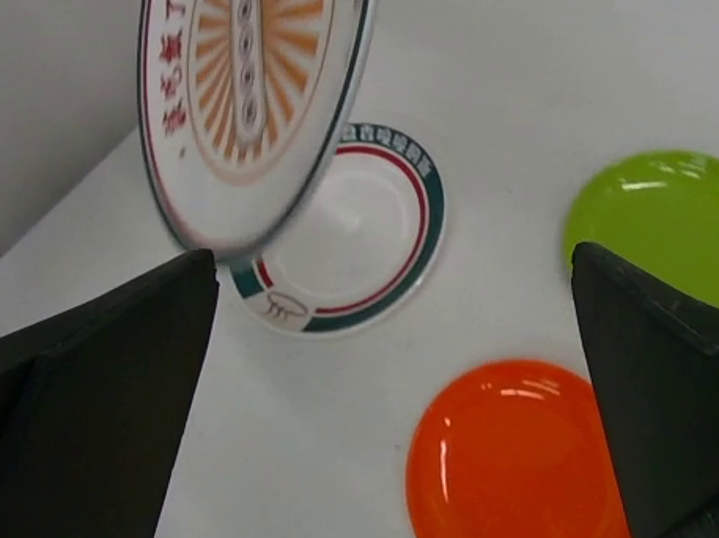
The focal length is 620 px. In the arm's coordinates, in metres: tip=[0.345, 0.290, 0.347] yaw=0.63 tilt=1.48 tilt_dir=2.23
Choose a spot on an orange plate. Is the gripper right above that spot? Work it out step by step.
Orange plate: at (508, 472)
Where the gripper would land: (537, 475)
Error right in the picture ≈ -0.018 m
Error up in the picture ≈ 0.004 m
Picture right, in the arm's axes = (cos(yaw), sin(yaw)) = (cos(0.63), sin(0.63)) = (0.808, 0.589)
Picture up, in the arm's axes = (-sin(yaw), cos(yaw)) = (-0.589, 0.808)
Move = error right · picture right + error up · picture up = -0.018 · (0.808, 0.589) + 0.004 · (-0.589, 0.808) = (-0.017, -0.007) m
Target = tip + move = (0.345, 0.290) + (-0.017, -0.007) = (0.328, 0.283) m
Distance to move = √((-0.017)² + (-0.007)²) = 0.018 m
Lined up (within 0.02 m)? 0.018 < 0.02, so yes
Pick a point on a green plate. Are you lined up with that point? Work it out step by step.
Green plate: at (683, 214)
Where the gripper would land: (537, 475)
Error right in the picture ≈ 0.128 m
Error up in the picture ≈ 0.169 m
Picture right, in the arm's axes = (cos(yaw), sin(yaw)) = (cos(0.63), sin(0.63)) = (0.808, 0.589)
Picture up, in the arm's axes = (-sin(yaw), cos(yaw)) = (-0.589, 0.808)
Move = error right · picture right + error up · picture up = 0.128 · (0.808, 0.589) + 0.169 · (-0.589, 0.808) = (0.004, 0.212) m
Target = tip + move = (0.345, 0.290) + (0.004, 0.212) = (0.349, 0.502) m
Distance to move = √(0.004² + 0.212²) = 0.212 m
Lined up (within 0.02 m)? 0.212 ≥ 0.02, so no
